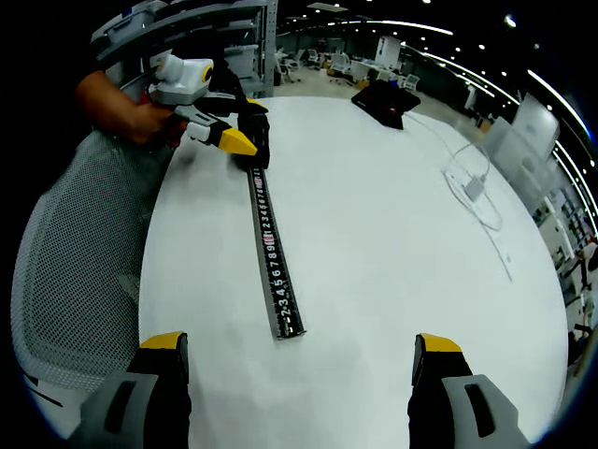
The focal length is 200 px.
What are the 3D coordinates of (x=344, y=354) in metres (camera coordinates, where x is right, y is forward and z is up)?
(0.040, 0.158, -0.107)

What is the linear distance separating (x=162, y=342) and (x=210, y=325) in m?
0.08

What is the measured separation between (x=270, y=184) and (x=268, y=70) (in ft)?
3.17

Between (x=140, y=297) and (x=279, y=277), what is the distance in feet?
0.54

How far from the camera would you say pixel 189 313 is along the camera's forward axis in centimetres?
16.4

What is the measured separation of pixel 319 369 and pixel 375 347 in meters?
0.06

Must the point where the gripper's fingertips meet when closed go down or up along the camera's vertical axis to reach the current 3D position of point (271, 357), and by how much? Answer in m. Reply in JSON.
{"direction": "down", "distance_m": 0.045}

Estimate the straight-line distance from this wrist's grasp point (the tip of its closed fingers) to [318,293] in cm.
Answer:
6.7

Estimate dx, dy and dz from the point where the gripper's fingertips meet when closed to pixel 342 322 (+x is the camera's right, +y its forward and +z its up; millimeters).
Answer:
(36, 50, -19)

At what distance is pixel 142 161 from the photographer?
0.825 feet

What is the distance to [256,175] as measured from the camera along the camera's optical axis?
0.27m

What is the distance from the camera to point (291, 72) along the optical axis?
3193 mm

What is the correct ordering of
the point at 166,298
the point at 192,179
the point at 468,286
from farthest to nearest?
the point at 192,179 → the point at 468,286 → the point at 166,298

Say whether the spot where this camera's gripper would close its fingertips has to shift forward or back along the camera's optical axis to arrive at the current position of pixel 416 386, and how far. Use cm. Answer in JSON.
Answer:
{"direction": "back", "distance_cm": 6.5}

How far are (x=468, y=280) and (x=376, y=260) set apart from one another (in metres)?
0.16

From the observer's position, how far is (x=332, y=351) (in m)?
0.16

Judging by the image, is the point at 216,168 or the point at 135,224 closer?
the point at 135,224

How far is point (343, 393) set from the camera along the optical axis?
0.449 ft

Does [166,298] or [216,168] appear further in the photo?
[216,168]

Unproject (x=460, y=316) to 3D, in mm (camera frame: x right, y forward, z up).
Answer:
(206, 180, -101)

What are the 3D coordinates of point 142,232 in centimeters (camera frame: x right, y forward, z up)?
(-23.1, 22.1, 0.9)

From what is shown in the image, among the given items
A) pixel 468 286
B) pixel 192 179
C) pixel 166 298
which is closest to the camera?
pixel 166 298

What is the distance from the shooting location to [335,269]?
0.676 feet

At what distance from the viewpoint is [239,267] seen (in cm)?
19.8

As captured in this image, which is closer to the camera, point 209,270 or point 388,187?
point 209,270

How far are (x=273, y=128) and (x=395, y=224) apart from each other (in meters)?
0.31

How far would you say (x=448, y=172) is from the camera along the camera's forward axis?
14.07 inches
